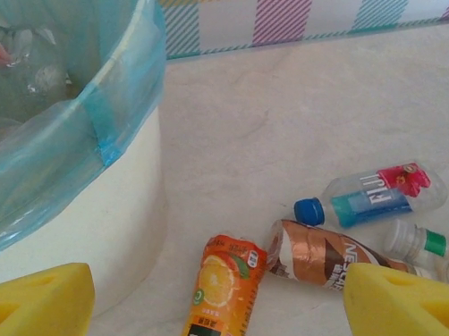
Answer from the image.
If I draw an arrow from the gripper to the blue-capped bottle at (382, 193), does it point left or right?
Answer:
right
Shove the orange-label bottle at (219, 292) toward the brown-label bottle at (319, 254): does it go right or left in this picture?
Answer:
right
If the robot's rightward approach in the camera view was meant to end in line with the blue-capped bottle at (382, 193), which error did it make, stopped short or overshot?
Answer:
stopped short
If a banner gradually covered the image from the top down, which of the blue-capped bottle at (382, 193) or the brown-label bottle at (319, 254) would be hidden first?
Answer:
the blue-capped bottle
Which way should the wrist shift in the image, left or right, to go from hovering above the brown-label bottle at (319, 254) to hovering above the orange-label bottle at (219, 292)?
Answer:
left
